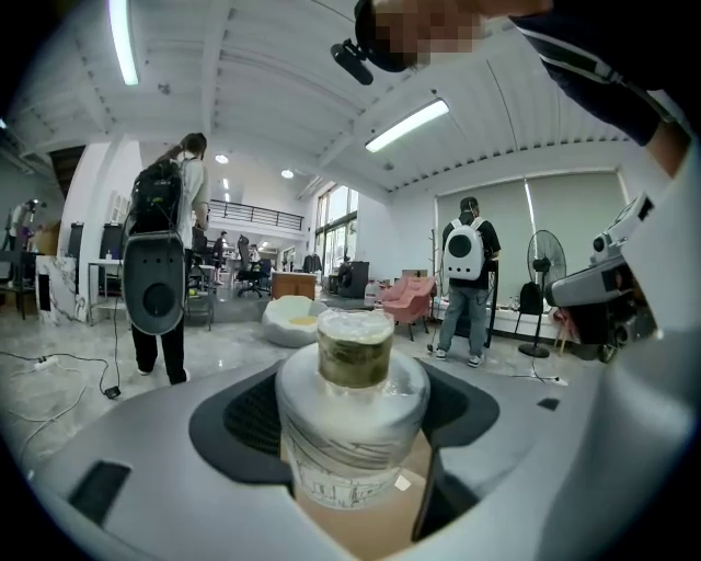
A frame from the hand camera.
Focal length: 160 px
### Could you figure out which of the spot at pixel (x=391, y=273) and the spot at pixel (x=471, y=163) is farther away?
the spot at pixel (x=391, y=273)

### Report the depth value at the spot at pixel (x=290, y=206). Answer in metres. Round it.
5.7m

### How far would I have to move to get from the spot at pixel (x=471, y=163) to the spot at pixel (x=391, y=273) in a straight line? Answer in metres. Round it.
2.9m

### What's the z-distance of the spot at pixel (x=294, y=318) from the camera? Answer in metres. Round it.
2.0m

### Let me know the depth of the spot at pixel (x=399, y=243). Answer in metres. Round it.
3.7m

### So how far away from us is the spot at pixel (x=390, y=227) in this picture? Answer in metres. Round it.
3.9m

